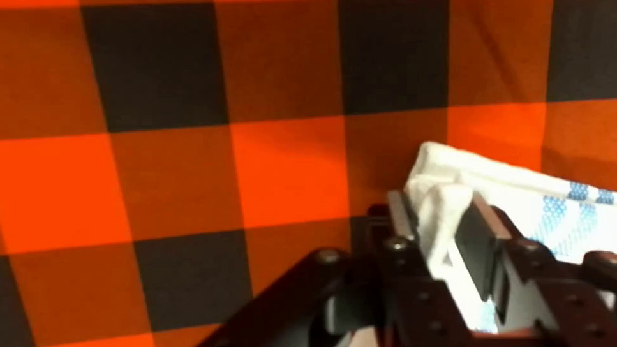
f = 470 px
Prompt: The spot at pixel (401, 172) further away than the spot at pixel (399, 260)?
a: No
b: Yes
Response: b

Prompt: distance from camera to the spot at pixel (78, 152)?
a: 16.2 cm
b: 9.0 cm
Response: a

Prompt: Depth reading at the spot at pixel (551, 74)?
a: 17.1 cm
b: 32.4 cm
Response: a

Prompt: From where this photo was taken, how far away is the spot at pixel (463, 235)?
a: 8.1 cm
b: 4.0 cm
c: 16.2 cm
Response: c

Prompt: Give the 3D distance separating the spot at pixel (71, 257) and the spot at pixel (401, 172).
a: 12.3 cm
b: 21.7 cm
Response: a

